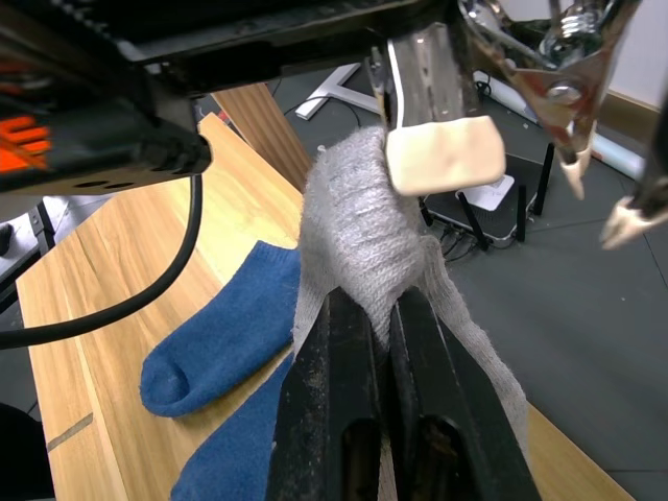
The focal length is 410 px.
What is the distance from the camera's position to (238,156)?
41.7 centimetres

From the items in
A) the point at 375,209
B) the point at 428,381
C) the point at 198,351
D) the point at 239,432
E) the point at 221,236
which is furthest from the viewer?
the point at 221,236

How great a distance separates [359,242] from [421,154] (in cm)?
2.1

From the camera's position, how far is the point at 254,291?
0.317 m

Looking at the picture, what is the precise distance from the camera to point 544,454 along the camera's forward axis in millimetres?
201

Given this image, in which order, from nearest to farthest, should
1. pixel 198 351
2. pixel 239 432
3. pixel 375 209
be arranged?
pixel 375 209, pixel 239 432, pixel 198 351

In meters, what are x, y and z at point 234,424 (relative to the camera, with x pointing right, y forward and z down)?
(-0.066, 0.267, 0.117)

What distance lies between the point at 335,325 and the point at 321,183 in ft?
0.117

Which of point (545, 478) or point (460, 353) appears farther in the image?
point (545, 478)

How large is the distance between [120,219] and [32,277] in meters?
0.122

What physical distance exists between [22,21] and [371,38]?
0.060 meters

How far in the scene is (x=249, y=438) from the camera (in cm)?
25.8

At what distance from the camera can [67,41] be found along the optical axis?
7.0cm

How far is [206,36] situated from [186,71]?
1.6cm

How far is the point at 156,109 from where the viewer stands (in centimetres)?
8.3

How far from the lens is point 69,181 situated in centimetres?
7.6

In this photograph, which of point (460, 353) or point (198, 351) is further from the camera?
point (198, 351)

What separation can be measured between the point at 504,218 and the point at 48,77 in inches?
35.12

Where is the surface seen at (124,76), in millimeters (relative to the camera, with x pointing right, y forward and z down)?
(-40, 77, -33)

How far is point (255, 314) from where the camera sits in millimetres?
306

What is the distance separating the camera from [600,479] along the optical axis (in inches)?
7.44

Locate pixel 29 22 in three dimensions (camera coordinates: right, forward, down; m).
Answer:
(-0.050, 0.066, -0.037)
